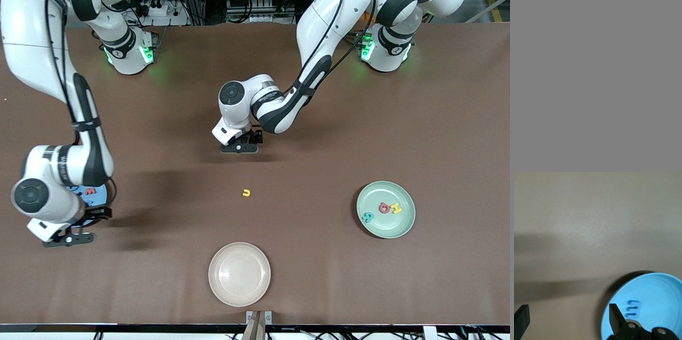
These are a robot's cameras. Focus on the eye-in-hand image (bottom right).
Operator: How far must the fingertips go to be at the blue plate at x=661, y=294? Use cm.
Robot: 21.3 cm
